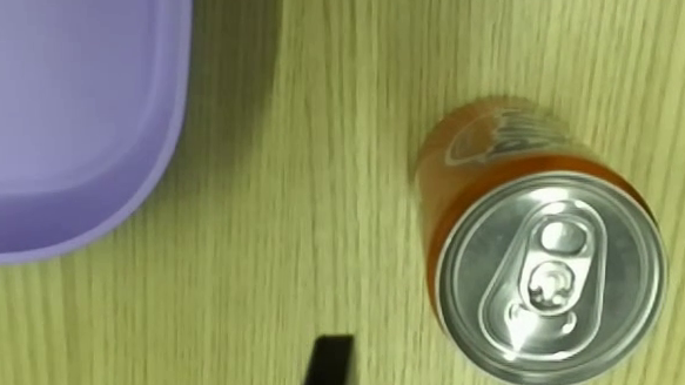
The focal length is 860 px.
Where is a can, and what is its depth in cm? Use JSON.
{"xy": [542, 231], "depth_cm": 19.2}
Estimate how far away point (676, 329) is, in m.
0.32
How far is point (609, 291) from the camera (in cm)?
19.8
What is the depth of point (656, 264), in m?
0.20
